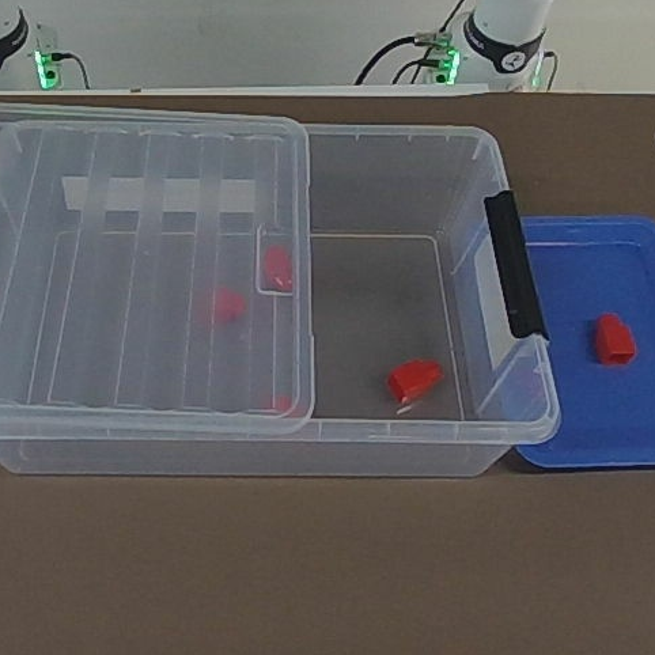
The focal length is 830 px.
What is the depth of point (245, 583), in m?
0.842
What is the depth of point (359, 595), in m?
0.839
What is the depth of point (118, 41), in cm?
194.7
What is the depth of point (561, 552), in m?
0.864
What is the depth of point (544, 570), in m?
0.856
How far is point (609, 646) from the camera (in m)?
0.809
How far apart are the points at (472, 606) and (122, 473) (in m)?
0.384
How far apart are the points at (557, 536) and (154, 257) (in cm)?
51.4
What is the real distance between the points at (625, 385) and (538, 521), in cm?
20.5
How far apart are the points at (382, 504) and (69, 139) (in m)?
0.532
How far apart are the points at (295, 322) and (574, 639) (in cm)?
41.1
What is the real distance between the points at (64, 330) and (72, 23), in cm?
126.6
